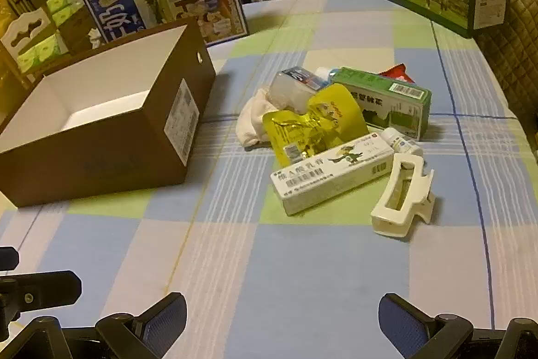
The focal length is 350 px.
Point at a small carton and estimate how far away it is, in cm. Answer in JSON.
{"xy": [304, 184], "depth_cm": 33.5}
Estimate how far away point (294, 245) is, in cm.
32.8
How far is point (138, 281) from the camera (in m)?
0.337
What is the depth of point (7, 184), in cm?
41.4
